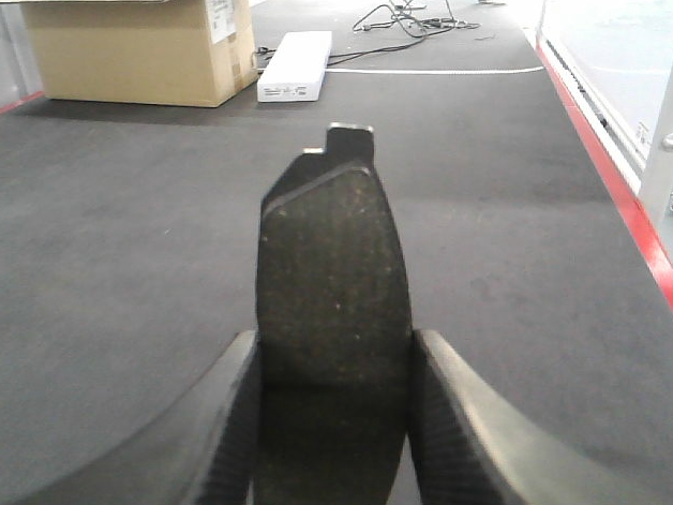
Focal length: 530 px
what depth is the spot at pixel [643, 238] at
(in cm) Number only.
65.7

Which is the closer of the two, the spot at pixel [410, 443] or the spot at pixel [244, 247]?
spot at pixel [410, 443]

What distance separates the spot at pixel [230, 416] from the camera (cm)? Number only.
9.0

What is the direct line distance between the spot at pixel [230, 416] and the spot at pixel [80, 236] (cm)? Number only.
71.0

Can you see whether the spot at pixel [80, 236] or the spot at pixel [288, 344] is farther from the camera?
spot at pixel [80, 236]

